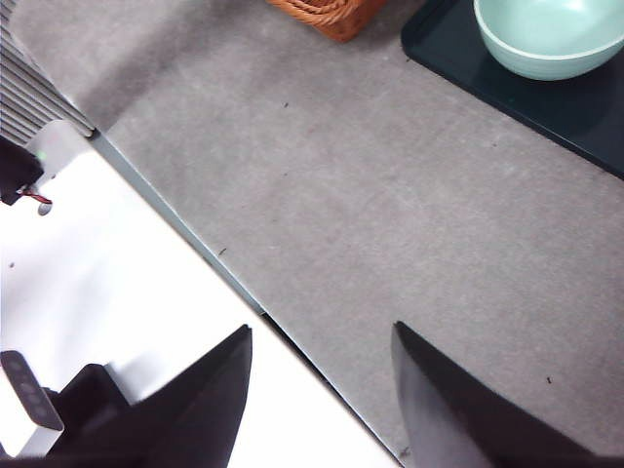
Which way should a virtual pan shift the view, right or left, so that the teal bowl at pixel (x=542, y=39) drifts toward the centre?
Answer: Right.
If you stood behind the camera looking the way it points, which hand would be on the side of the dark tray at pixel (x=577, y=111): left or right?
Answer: Right.
